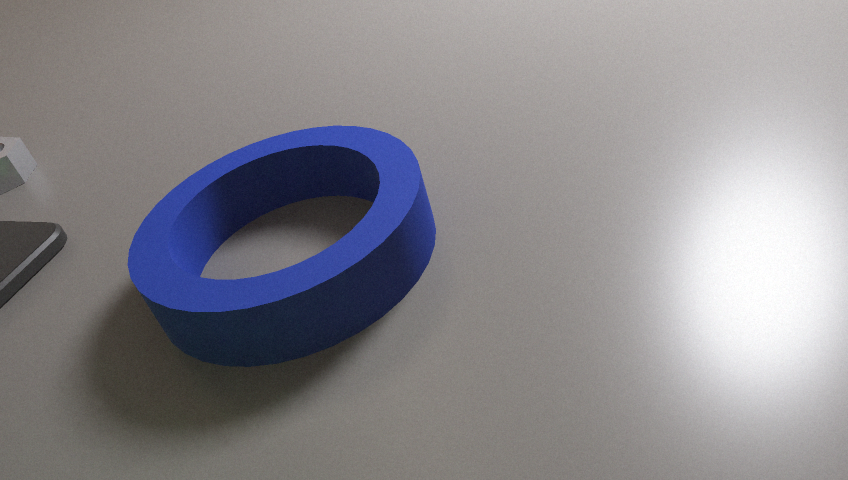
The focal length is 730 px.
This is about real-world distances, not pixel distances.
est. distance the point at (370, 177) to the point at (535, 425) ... 12.2 centimeters
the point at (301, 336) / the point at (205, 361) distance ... 3.7 centimeters
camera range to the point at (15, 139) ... 37.6 centimeters
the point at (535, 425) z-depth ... 18.4 centimeters
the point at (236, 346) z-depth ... 22.0 centimeters
